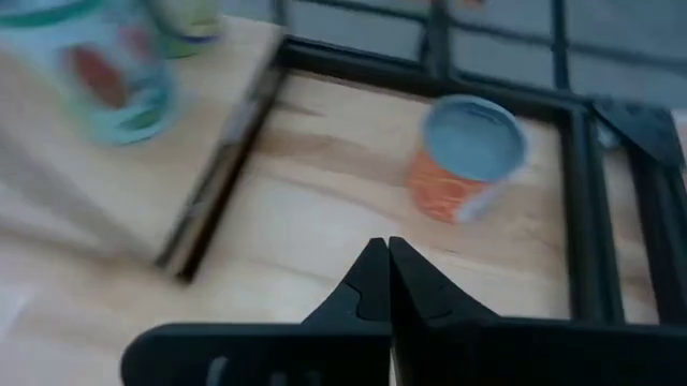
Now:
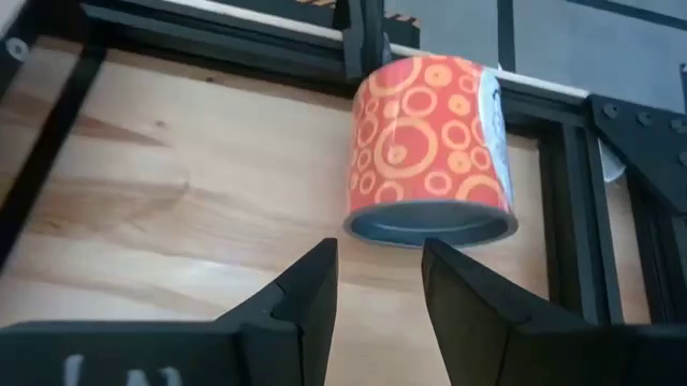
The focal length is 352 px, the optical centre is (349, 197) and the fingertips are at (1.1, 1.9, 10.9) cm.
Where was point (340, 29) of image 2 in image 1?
[426, 55]
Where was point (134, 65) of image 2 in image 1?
[304, 76]
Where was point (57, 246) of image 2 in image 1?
[269, 160]
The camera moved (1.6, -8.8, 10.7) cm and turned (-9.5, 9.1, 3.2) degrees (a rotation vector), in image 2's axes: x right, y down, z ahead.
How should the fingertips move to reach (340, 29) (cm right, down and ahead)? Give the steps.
Match in image 1: (426, 55)
Lens distortion: small
Corrected for the turn = (426, 55) rotated by (9.5, -9.1, -3.2) degrees = (363, -17)
Parallax in y = -17 - 29 = -46 px
Pixels from centre = -17 - 197 = -214 px
Depth = (focal length * move down - pixels from centre * move ahead) / parallax = (352 * (-8.8) - (-214) * 10.7) / (-46) = (-3097.6 - (-2289.8)) / (-46) = -807.8 / (-46) = 17.6 cm
Right of the camera = (x - centre x) * depth / focal length = (340 - 349) * 17.6 / 352 = -0.5 cm
Down from the camera = (y - centre y) * depth / focal length = (29 - 197) * 17.6 / 352 = -8.4 cm
Offset = (right, down, depth) - fingertips = (-0.5, -8.4, 17.6) - (1.1, 1.9, 10.9) = (-1.6, -10.3, 6.7) cm
Is that point where the fingertips would close? no
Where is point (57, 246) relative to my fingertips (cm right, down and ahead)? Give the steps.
Match in image 1: (269, 160)
Lens distortion: small
Corrected for the turn = (269, 160) rotated by (9.5, -9.1, -3.2) degrees = (200, 102)
Parallax in y = 102 - 246 = -144 px
Pixels from centre = 102 - 197 = -95 px
Depth = (focal length * move down - pixels from centre * move ahead) / parallax = (352 * (-8.8) - (-95) * 10.7) / (-144) = (-3097.6 - (-1016.5)) / (-144) = -2081.1 / (-144) = 14.5 cm
Right of the camera ≈ -12.2 cm
Down from the camera ≈ 2.0 cm
Offset = (right, down, depth) - fingertips = (-12.2, 2.0, 14.5) - (1.1, 1.9, 10.9) = (-13.3, 0.1, 3.6) cm
Is that point where the fingertips would close? no
